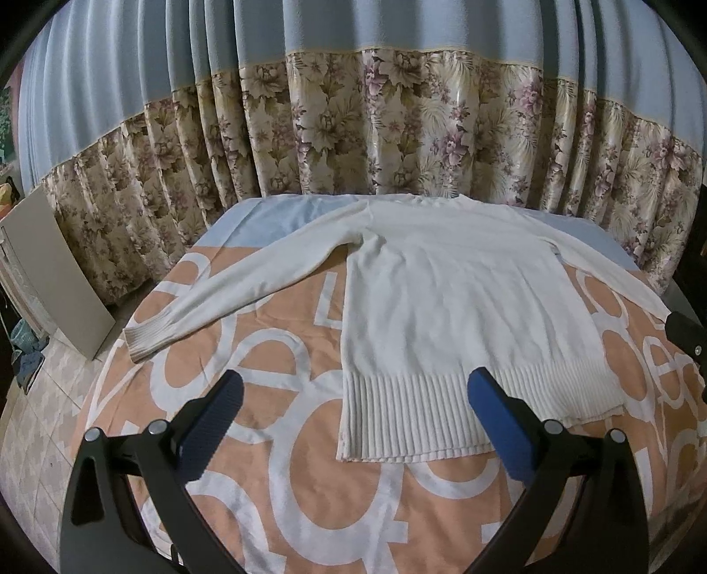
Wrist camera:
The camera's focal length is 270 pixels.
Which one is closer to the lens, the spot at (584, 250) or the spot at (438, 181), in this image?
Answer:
Of the spot at (584, 250) and the spot at (438, 181), the shallower in depth is the spot at (584, 250).
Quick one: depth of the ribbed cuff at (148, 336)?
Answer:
Looking through the camera, the ribbed cuff at (148, 336) is about 31.0 centimetres away.
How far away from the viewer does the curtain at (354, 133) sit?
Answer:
The curtain at (354, 133) has a depth from the camera of 75.6 centimetres.
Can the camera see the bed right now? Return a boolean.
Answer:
true
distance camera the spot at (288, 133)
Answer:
From the look of it, the spot at (288, 133) is 76.4 centimetres from the camera.
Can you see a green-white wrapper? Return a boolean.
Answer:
false
